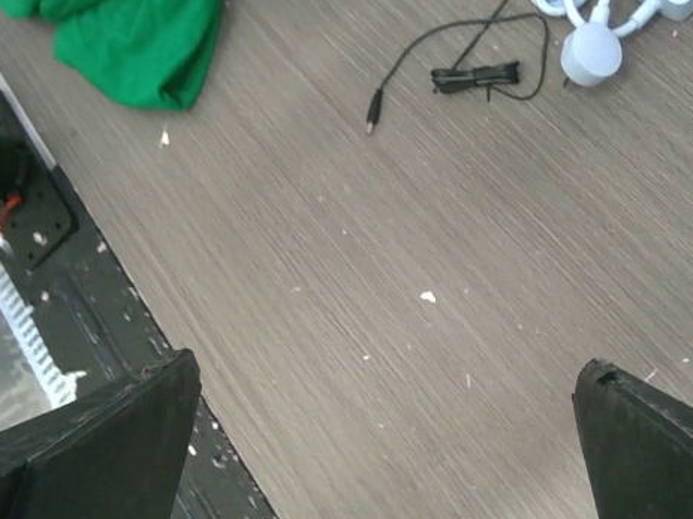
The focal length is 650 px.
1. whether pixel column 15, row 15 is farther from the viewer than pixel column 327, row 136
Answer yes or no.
Yes
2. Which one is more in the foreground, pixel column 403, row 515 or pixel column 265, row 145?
Of the two, pixel column 403, row 515 and pixel column 265, row 145, the one nearest the camera is pixel column 403, row 515.
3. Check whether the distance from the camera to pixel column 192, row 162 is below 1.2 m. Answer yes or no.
Yes
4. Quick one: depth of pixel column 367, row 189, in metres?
From the look of it, pixel column 367, row 189 is 0.489 m from the camera.
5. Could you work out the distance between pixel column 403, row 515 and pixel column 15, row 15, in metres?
Between pixel column 403, row 515 and pixel column 15, row 15, the distance is 0.562 m.
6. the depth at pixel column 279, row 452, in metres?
From the lens, pixel column 279, row 452 is about 0.483 m away.
